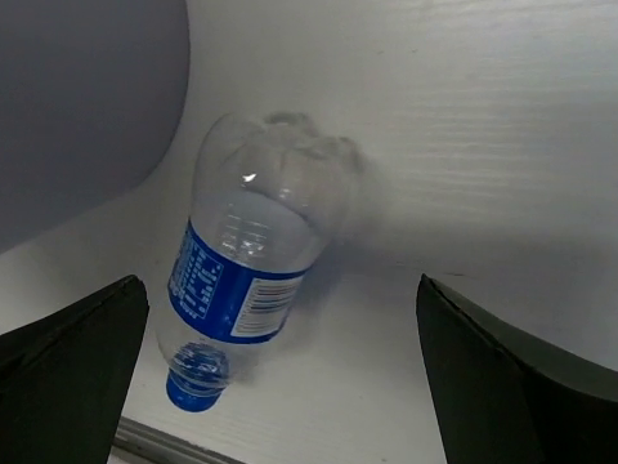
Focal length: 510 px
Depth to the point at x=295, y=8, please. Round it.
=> 20 cm.
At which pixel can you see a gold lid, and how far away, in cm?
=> Gold lid not found.
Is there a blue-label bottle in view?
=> Yes.
